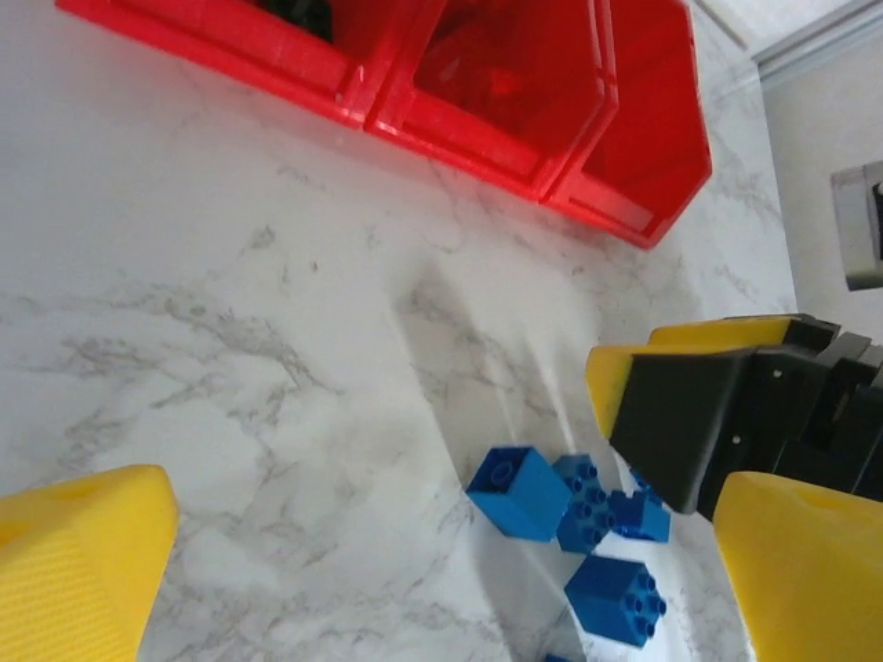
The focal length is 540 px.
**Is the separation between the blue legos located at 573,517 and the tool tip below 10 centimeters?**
no

